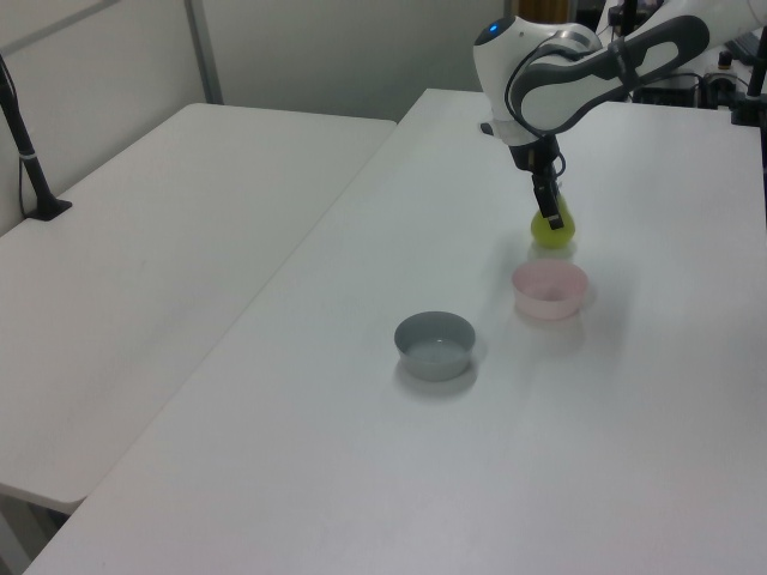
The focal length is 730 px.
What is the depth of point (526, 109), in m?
0.989
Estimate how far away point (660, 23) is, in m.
0.885
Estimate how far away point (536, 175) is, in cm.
117.6
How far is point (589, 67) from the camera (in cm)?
93.3
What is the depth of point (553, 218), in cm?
121.3
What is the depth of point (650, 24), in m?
0.896
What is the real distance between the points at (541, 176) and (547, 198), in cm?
3.8
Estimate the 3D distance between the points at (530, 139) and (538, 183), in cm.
8.4
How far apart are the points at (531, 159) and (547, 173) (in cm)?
3.7
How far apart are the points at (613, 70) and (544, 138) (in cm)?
23.2
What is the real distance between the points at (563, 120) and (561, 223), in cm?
27.3
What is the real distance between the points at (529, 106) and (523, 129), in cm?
13.6
